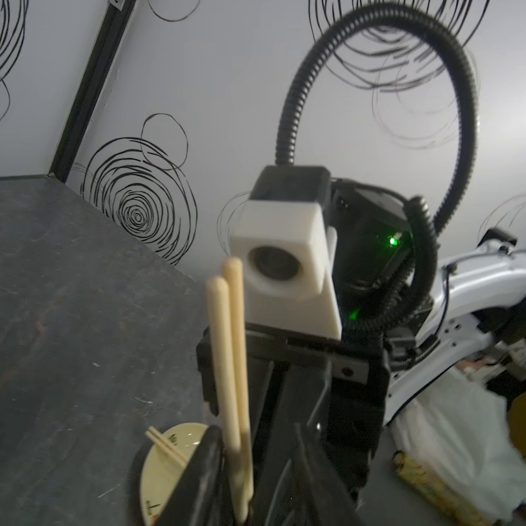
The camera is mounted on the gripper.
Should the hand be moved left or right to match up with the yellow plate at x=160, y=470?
Left, that's it.
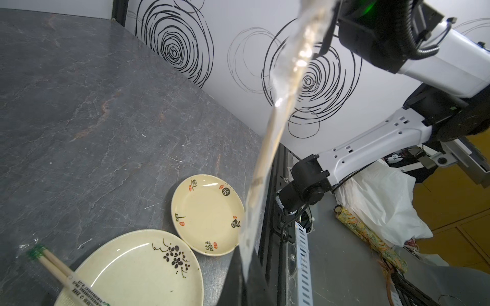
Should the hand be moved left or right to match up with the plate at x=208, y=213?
Left, that's it.
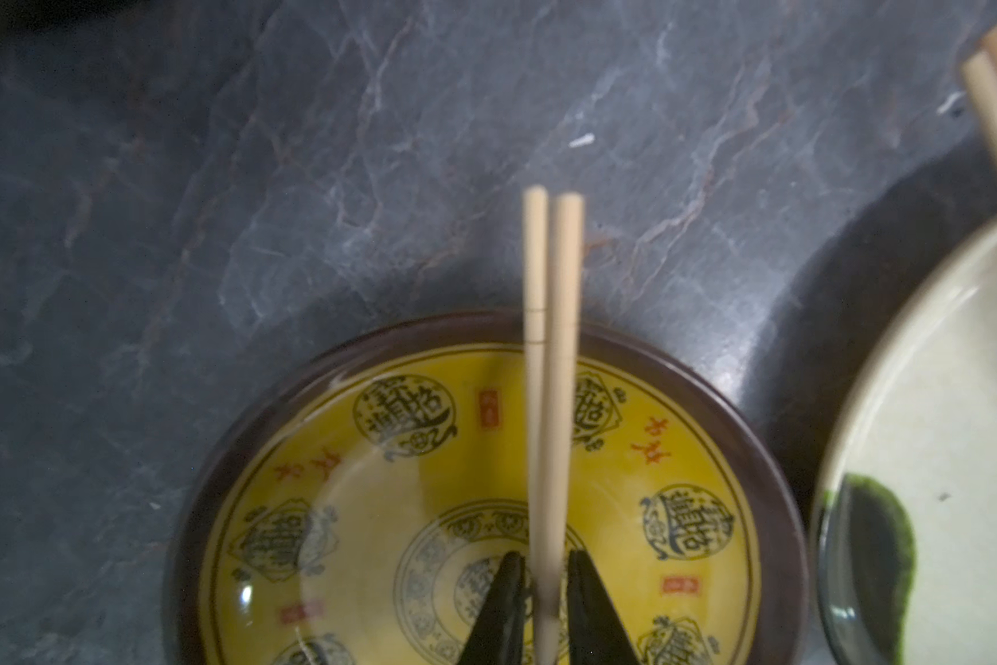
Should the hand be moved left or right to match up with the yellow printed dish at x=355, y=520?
Left, that's it.
